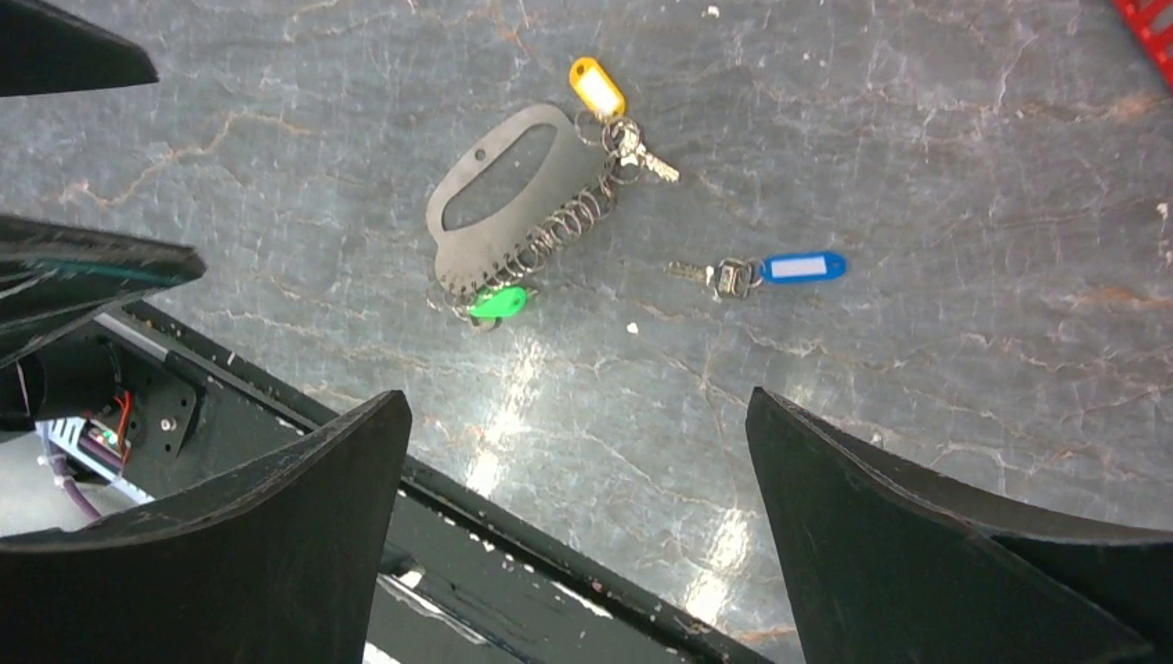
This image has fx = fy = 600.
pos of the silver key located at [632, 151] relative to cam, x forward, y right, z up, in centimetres (38.0, 3.1, 11.6)
